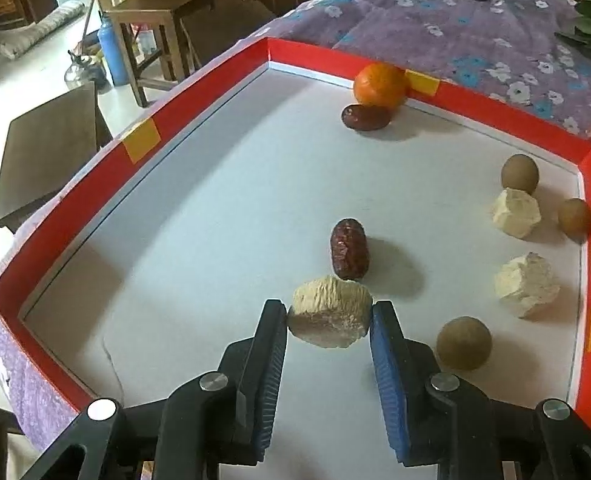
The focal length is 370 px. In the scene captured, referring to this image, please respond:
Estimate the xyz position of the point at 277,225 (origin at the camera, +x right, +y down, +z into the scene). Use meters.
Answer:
(-0.009, -0.007, 0.184)

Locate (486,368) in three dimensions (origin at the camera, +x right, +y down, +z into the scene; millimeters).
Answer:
(80, 56, 138)

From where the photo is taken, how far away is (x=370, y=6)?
0.342 m

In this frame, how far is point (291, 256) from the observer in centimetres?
17.4

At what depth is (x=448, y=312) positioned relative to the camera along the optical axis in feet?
0.504

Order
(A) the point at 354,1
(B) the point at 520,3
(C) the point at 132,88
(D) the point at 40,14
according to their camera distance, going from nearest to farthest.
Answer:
(A) the point at 354,1 < (B) the point at 520,3 < (C) the point at 132,88 < (D) the point at 40,14

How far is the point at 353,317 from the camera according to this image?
0.369 ft

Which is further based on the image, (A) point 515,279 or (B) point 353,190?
(B) point 353,190

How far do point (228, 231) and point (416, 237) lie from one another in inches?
3.64

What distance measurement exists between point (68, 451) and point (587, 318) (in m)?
0.207

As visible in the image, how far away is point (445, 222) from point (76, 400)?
187 millimetres

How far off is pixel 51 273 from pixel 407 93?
0.819 ft

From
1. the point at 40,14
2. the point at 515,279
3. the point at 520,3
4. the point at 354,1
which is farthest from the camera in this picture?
the point at 40,14

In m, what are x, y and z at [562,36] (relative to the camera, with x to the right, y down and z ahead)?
(0.343, -0.265, 0.339)

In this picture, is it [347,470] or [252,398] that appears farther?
[347,470]

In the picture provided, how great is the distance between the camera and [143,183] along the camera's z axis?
20.2 centimetres

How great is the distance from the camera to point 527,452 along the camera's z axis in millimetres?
59

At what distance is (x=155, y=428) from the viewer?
0.071 meters

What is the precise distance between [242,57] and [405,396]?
25.0 centimetres

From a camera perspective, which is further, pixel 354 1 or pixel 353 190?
pixel 354 1

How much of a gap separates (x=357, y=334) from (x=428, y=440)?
0.169ft

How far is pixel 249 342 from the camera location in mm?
99

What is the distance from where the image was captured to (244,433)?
0.071 m
